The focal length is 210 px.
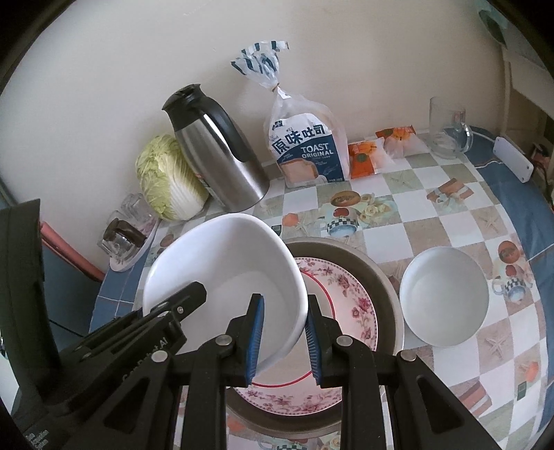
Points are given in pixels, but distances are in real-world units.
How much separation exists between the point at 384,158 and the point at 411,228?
146 mm

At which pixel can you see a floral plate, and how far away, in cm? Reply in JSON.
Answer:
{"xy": [332, 305], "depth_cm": 22.9}

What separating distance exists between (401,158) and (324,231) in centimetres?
23.8

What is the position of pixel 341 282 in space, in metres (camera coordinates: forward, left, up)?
(0.229, -0.068, -0.044)

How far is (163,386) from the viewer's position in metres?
0.052

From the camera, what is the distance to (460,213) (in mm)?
250

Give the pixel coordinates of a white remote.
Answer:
(514,159)

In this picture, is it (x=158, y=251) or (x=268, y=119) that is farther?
(x=158, y=251)

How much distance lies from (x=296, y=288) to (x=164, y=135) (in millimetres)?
437

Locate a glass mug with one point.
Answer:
[447,128]

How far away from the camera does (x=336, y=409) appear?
14.6 cm

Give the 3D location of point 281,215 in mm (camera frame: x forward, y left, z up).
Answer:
(387, -1, 51)

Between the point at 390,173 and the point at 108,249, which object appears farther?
the point at 108,249

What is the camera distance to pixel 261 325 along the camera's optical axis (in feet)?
0.339

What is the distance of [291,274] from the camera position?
114 mm

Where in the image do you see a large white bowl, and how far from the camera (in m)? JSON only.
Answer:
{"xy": [229, 270], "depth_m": 0.171}

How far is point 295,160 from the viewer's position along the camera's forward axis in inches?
13.89

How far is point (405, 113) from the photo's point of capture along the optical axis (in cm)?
36.9

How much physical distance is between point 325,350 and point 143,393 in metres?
0.072

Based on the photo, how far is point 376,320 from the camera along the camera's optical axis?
183mm

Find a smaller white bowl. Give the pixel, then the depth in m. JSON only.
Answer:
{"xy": [445, 294], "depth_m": 0.192}

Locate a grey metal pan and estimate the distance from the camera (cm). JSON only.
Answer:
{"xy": [388, 294], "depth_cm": 19.0}
